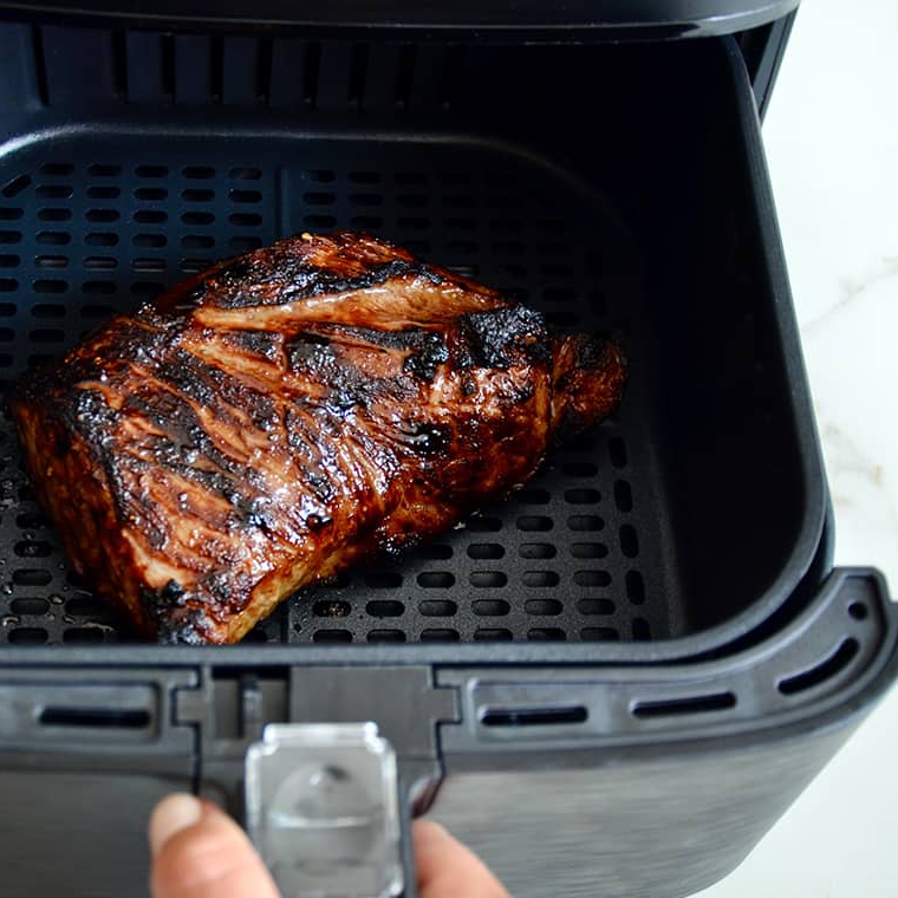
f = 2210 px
**Question:** Tell me the actual length of the cooked meat. [cm]
**Answer:** 15.8

**Question:** How far off is the perforated basket floor seen at (x=167, y=233) from the cooked meat seen at (x=294, y=427) (cm)?
**Answer:** 11.3

